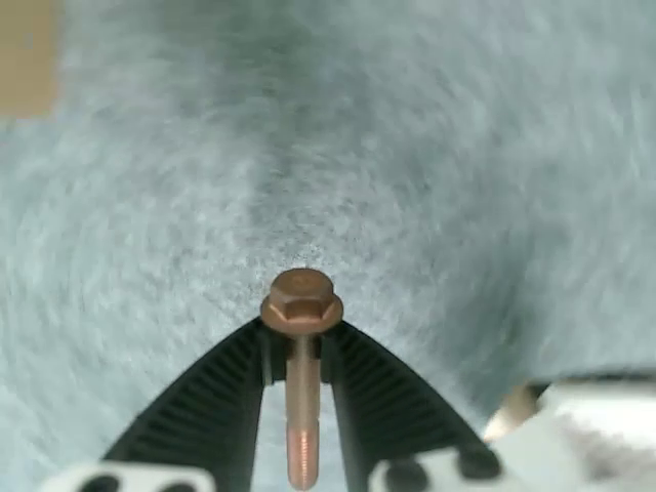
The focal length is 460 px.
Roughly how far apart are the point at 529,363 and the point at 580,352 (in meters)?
0.024

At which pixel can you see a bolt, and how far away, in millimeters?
[302,301], 115 millimeters

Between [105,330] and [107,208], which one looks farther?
[105,330]

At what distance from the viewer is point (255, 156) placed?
21.4 cm

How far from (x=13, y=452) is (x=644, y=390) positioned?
35.4 centimetres

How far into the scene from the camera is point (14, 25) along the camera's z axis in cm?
17.9

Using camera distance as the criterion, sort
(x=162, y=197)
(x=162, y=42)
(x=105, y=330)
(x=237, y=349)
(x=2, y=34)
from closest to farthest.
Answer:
(x=237, y=349) → (x=2, y=34) → (x=162, y=42) → (x=162, y=197) → (x=105, y=330)

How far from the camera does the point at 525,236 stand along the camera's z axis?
8.40 inches

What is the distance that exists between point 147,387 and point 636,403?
247mm

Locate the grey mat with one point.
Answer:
(410,154)

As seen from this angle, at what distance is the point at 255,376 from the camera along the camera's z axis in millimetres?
107

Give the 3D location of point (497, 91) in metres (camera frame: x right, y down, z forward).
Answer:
(0.072, -0.065, 0.196)

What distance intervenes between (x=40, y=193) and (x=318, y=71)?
150mm

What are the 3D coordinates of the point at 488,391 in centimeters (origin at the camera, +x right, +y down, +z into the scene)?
(8.3, 7.4, 23.7)

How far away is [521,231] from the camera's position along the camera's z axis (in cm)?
21.3

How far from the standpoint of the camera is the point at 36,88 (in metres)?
0.202

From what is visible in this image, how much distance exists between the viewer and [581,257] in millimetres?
214

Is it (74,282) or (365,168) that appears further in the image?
(74,282)

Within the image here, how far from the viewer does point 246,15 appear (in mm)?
195
